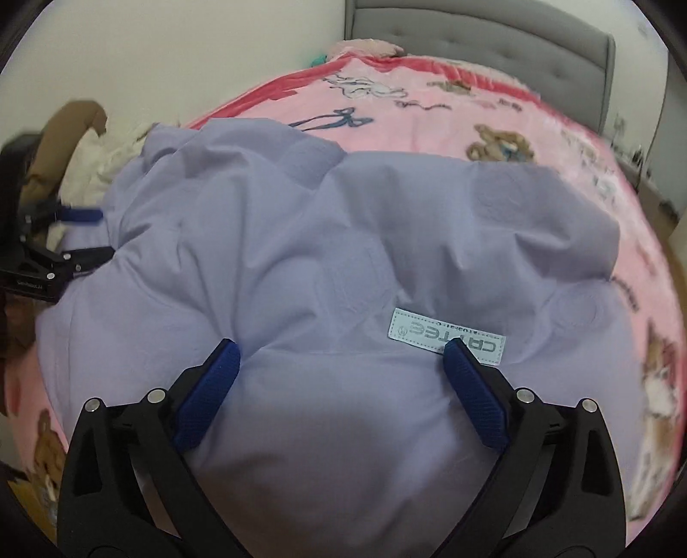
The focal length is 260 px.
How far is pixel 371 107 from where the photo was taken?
0.502 metres

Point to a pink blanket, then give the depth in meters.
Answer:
(472, 107), 0.538 meters

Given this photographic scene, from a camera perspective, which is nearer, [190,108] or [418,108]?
[418,108]

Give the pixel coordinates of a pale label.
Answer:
[446, 332]

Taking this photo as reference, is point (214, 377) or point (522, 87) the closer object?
point (214, 377)

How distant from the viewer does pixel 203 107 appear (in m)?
0.747

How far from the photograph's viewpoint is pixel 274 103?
1.825ft

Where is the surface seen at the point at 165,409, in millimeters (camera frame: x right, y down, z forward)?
(-56, 44, 62)

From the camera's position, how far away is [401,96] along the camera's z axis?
1.879 feet

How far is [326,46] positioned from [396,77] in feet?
2.367

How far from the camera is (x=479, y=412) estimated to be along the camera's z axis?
0.250 ft

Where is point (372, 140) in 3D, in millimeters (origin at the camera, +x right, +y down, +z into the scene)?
(50, -213, 387)

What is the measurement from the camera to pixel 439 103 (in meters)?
0.543

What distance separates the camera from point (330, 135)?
0.397m

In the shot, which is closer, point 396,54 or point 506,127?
point 506,127

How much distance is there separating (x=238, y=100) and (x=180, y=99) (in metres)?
0.295

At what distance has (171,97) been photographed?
2.003 ft

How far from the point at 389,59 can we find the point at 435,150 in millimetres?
903

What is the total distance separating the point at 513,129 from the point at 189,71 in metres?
1.012

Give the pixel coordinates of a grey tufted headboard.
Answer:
(493, 38)
